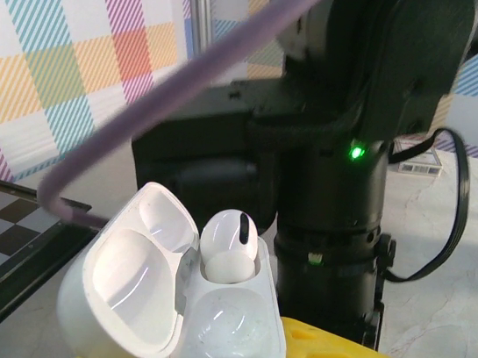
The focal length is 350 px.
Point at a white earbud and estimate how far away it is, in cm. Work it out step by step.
Position in the image: (230, 237)
Endpoints: (200, 247), (257, 247)
Span in the image = 257 − 200 = 57 px
Real span ≈ 1.4 cm
Distance from the camera = focal length × real span ÷ span in the image = 350 × 1.4 ÷ 57 = 8.6 cm
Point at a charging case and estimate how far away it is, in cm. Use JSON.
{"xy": [139, 304], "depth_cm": 6.0}
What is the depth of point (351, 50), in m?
0.119
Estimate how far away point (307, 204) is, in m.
0.167
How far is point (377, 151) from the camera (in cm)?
15.2
